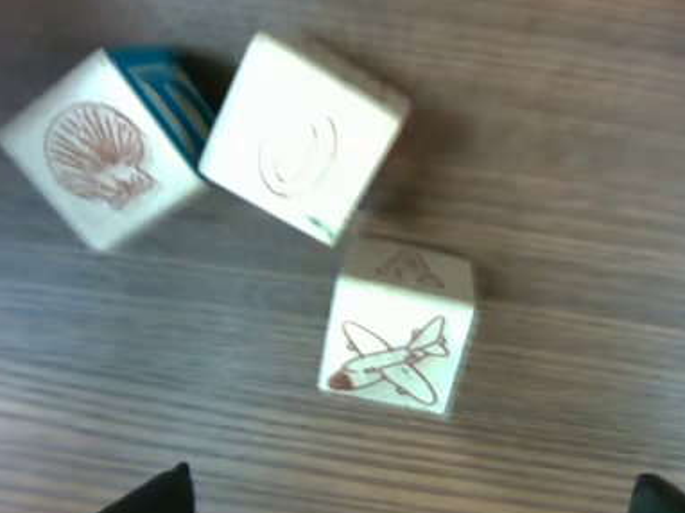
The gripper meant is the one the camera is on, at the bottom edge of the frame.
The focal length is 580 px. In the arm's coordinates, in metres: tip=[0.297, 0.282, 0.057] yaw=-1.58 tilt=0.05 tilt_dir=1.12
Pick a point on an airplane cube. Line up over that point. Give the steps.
Airplane cube: at (402, 316)
Spot straight below the gripper: (418, 378)
Error right in the image ~ -0.003 m
Error up in the image ~ 0.016 m
Image right, in the arm's axes = (cos(yaw), sin(yaw)) = (cos(-1.58), sin(-1.58)) = (-0.009, -1.000)
Image up, in the arm's axes = (-sin(yaw), cos(yaw)) = (1.000, -0.009)
Move = error right * image right + error up * image up = -0.003 * (-0.009, -1.000) + 0.016 * (1.000, -0.009) = (0.016, 0.003) m
Target = tip + move = (0.297, 0.282) + (0.016, 0.003) = (0.313, 0.285) m
Length of the move = sqrt(0.016**2 + 0.003**2) = 0.016 m
Lined up already (within 0.02 m)? 0.016 < 0.02, so yes
